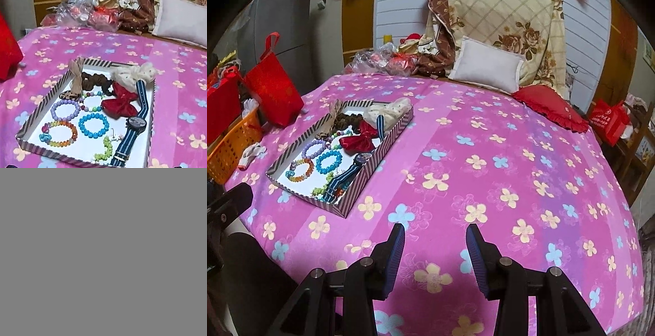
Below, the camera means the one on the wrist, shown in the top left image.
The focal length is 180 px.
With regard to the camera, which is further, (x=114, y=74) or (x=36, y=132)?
(x=114, y=74)

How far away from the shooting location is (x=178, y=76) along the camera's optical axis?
545 mm

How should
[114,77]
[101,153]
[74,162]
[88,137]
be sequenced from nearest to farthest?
1. [74,162]
2. [101,153]
3. [88,137]
4. [114,77]

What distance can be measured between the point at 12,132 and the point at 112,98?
0.226 metres

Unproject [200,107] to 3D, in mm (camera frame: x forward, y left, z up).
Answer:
(415, -255, -49)

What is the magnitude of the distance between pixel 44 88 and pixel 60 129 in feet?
0.547

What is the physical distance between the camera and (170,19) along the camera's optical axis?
1.022 meters

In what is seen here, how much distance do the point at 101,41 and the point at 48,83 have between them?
0.385 metres

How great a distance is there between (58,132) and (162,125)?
0.216 metres

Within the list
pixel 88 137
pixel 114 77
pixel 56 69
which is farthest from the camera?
pixel 56 69

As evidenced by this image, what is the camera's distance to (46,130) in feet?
1.076

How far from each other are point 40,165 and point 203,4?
1.334 meters

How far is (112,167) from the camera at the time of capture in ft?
0.797

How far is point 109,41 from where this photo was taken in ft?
2.589

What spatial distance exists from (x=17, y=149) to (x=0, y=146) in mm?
41

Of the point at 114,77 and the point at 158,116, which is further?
the point at 114,77

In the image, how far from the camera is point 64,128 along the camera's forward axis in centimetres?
33.8

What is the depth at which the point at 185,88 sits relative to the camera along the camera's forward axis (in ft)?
1.592

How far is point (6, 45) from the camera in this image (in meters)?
0.460

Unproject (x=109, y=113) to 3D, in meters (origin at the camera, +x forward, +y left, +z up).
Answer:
(0.377, -0.012, -0.064)

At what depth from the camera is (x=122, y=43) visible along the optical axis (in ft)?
2.543

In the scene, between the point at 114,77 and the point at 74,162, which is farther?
the point at 114,77

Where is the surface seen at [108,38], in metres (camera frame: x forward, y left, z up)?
(0.828, -0.024, 0.219)
